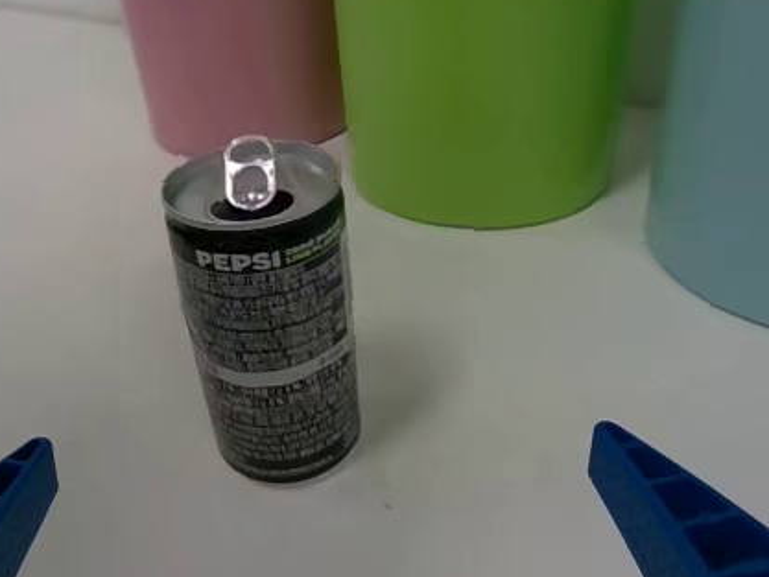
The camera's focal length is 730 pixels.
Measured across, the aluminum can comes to 0.050 meters.
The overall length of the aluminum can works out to 0.115 meters.
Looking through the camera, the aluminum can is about 0.204 meters away.
